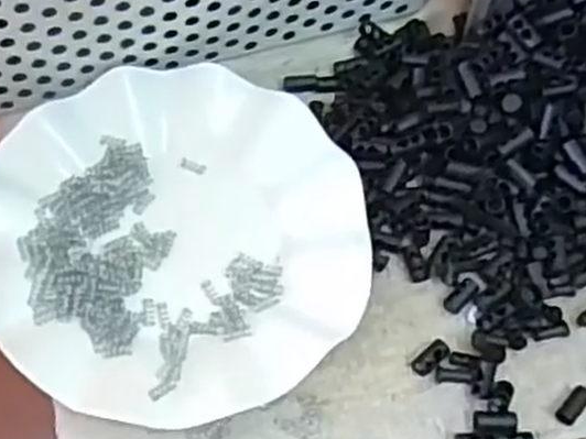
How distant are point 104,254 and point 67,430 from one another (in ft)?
0.274

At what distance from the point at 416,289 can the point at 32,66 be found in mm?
219

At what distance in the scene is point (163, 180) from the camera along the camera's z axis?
42.5cm

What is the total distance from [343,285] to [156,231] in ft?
0.311

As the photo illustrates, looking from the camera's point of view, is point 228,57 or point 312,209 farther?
point 228,57

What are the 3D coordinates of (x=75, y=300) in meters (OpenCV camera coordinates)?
(-0.101, 0.038, 0.383)

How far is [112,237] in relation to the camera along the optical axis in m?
0.408

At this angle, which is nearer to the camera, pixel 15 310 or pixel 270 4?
pixel 15 310

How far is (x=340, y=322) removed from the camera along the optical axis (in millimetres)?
380

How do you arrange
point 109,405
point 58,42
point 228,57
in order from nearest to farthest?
point 109,405 → point 58,42 → point 228,57

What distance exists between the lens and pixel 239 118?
0.435 meters

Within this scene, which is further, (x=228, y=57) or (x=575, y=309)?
(x=228, y=57)

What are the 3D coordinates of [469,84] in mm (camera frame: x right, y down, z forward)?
(88, -67, 421)

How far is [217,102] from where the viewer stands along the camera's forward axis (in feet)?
1.431

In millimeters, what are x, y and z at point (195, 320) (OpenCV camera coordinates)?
(-46, 48, 392)

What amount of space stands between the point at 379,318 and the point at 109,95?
0.178m

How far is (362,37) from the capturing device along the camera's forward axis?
46.8cm

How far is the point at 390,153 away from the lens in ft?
1.393

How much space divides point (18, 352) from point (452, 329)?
7.91 inches

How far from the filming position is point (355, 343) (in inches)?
15.73

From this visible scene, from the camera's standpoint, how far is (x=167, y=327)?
1.277 ft

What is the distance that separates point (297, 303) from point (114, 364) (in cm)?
8.9

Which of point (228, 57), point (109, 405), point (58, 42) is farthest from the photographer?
point (228, 57)
